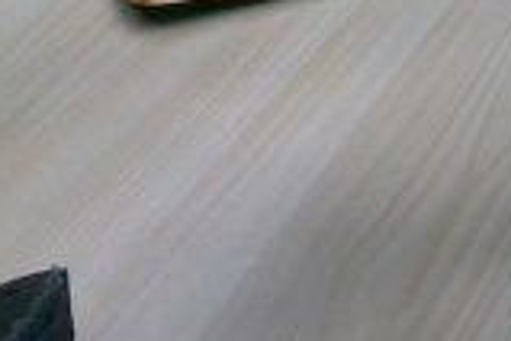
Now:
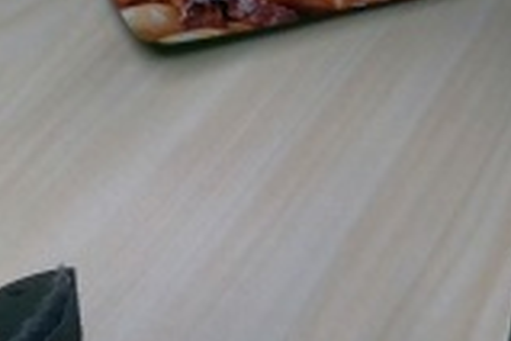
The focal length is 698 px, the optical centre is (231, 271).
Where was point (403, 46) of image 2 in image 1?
[380, 13]
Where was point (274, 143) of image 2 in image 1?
[252, 97]
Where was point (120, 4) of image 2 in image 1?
out of view
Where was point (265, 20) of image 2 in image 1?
out of view
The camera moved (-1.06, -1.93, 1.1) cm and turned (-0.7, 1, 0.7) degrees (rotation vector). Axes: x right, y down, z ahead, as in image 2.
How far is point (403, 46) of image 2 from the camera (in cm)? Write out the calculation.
In image 1: (380, 13)
Lens distortion: small
With the camera's turn undone = (380, 13) rotated by (0.7, -1, -0.7) degrees = (365, 2)
Shift in y = 2 - 46 = -44 px
Pixels from centre = 2 - 271 = -269 px
Depth = (focal length * move down - pixels from centre * move ahead) / shift = (698 * (-1.93) - (-269) * 1.1) / (-44) = (-1347.14 - (-295.9)) / (-44) = -1051.24 / (-44) = 23.9 cm
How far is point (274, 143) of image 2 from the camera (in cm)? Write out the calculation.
In image 1: (252, 97)
Lens distortion: small
With the camera's turn undone = (252, 97) rotated by (0.7, -1, -0.7) degrees = (238, 88)
Shift in y = 88 - 143 = -55 px
Pixels from centre = 88 - 271 = -183 px
Depth = (focal length * move down - pixels from centre * move ahead) / shift = (698 * (-1.93) - (-183) * 1.1) / (-55) = (-1347.14 - (-201.3)) / (-55) = -1145.84 / (-55) = 20.8 cm
